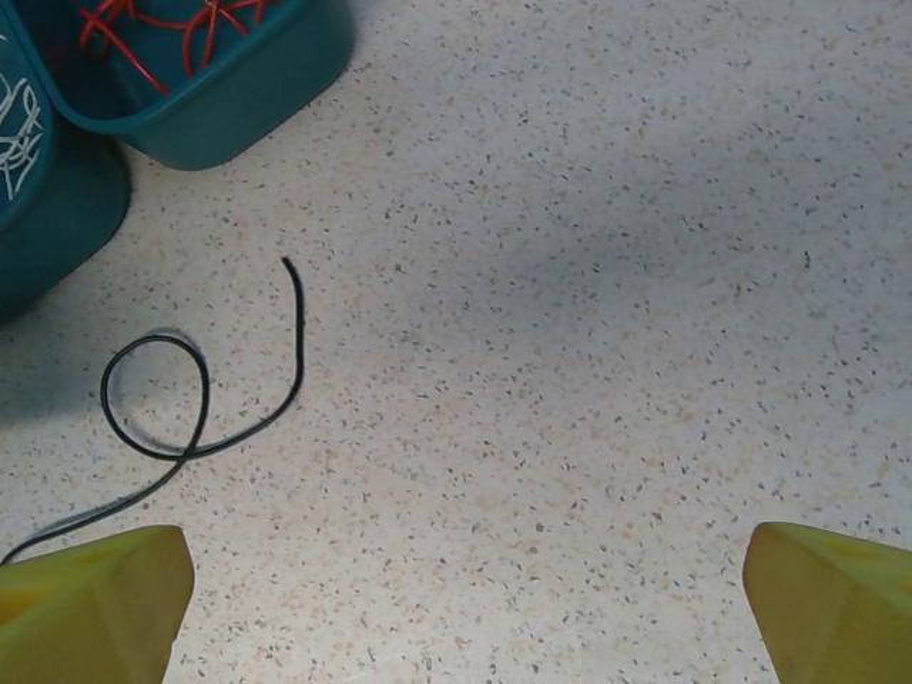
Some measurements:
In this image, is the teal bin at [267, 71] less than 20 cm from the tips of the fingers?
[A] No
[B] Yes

[A]

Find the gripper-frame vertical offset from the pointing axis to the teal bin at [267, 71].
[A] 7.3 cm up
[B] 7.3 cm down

[A]

